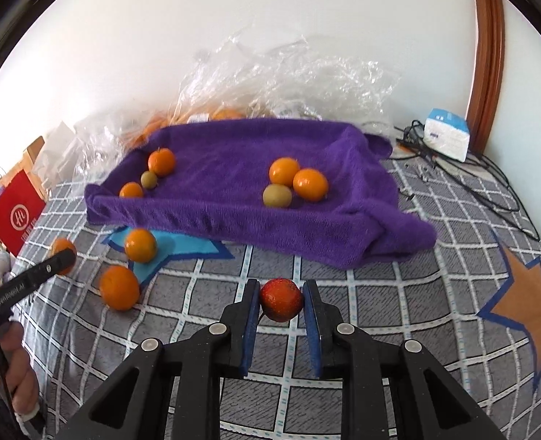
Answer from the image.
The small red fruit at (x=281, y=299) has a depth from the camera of 9.9 cm.
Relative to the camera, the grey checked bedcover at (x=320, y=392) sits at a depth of 10.6 cm.
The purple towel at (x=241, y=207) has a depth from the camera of 17.8 cm.
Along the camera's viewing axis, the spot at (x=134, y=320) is 14.9 cm out.
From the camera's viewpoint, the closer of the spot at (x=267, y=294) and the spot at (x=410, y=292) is the spot at (x=267, y=294).
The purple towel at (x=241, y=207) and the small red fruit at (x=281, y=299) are 9.6 cm apart.
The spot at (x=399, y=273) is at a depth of 15.9 cm.
